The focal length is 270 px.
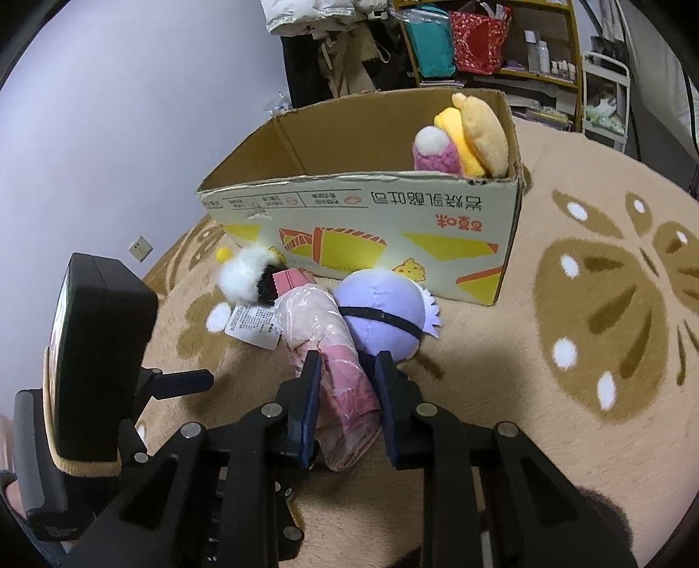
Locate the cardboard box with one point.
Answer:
(362, 218)

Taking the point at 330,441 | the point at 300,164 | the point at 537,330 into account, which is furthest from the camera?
the point at 300,164

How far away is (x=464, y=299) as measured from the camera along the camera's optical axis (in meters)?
0.18

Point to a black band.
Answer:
[379, 313]

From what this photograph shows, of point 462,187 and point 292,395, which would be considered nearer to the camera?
point 292,395

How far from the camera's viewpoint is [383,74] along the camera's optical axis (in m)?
0.90

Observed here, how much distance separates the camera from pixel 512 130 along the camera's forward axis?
11.7cm

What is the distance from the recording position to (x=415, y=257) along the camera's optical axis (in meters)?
0.17

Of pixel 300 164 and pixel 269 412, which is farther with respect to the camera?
pixel 300 164

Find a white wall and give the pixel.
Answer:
(109,130)

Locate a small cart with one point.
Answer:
[607,96]

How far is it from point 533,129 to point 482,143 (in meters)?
0.34

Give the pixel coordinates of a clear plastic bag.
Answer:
(336, 362)

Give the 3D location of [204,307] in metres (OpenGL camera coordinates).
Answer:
(-0.160, -0.019, -0.269)

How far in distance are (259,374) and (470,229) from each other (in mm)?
185

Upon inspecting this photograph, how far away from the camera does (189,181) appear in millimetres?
955

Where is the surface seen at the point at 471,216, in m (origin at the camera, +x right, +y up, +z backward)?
(0.060, 0.036, -0.120)

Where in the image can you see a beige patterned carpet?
(589, 315)

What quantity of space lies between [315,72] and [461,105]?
1.06 m

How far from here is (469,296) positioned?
0.588ft

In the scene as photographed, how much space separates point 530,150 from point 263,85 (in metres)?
1.20

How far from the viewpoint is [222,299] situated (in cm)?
26.9

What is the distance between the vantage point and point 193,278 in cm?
31.1
